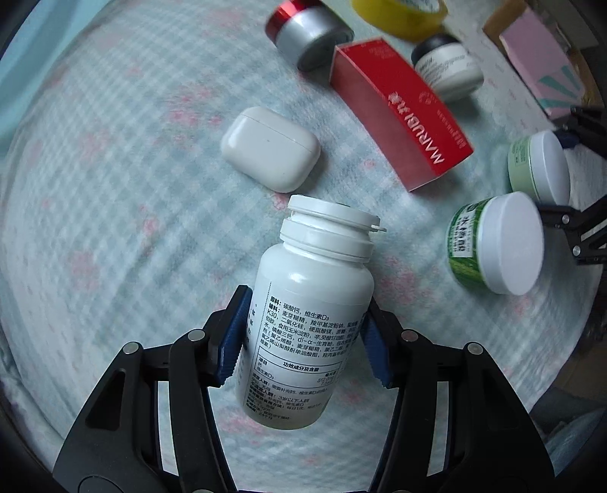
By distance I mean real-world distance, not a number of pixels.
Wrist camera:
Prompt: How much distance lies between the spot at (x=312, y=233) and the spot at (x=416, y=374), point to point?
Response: approximately 60 mm

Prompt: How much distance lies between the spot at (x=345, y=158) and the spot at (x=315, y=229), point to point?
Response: approximately 82 mm

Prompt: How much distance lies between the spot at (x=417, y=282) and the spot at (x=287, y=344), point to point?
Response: approximately 109 mm

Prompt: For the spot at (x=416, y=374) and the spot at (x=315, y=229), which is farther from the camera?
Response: the spot at (x=315, y=229)

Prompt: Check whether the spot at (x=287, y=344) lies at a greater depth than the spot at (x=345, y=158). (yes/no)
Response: no

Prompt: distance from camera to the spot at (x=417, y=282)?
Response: approximately 148 mm

